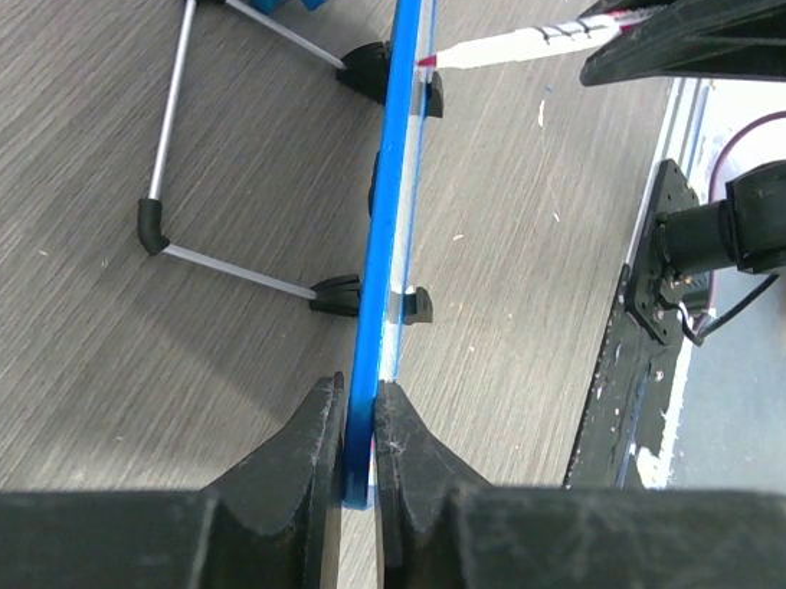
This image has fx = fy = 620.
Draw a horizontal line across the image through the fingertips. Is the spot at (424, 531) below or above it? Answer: Below
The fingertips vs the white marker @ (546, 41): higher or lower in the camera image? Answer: Lower
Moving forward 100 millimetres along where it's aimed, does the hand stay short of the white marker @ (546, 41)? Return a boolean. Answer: True
